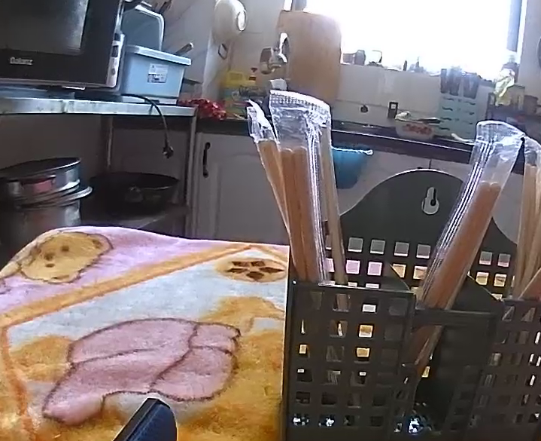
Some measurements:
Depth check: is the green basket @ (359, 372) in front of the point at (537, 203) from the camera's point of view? yes
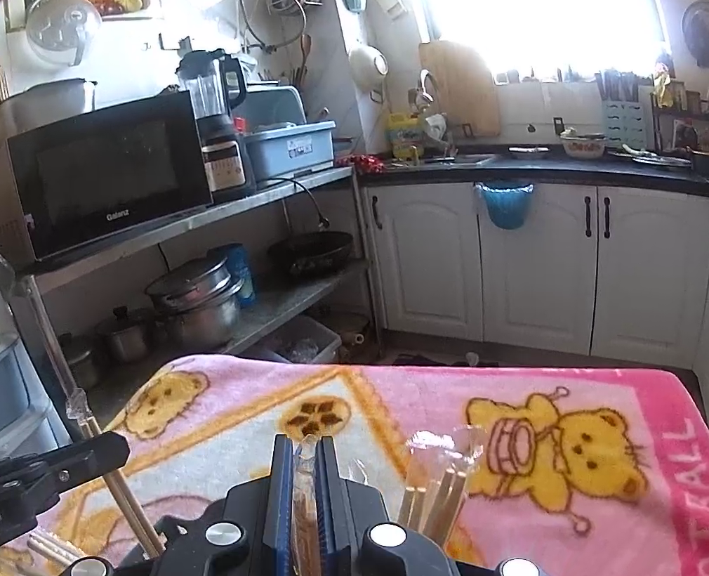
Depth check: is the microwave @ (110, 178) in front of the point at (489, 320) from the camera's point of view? yes
